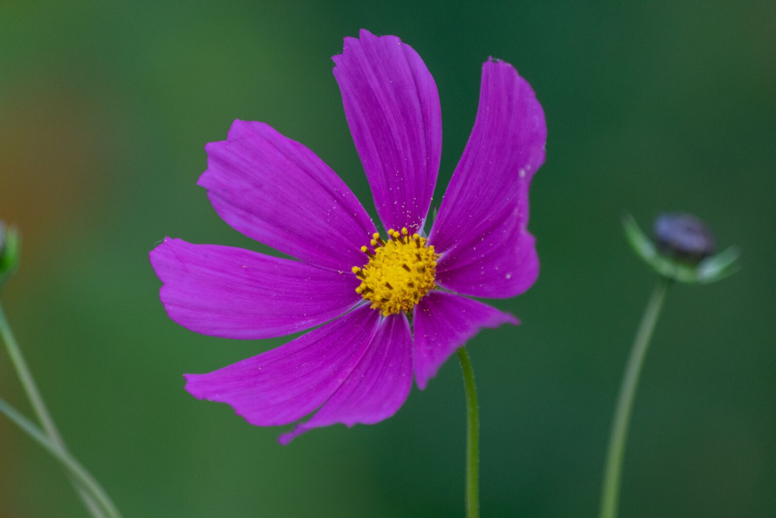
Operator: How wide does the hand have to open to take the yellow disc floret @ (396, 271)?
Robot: around 14 mm
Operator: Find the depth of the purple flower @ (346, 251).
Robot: around 214 mm
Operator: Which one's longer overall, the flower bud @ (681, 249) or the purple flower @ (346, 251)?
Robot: the purple flower
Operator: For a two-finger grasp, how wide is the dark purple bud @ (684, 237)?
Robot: around 11 mm
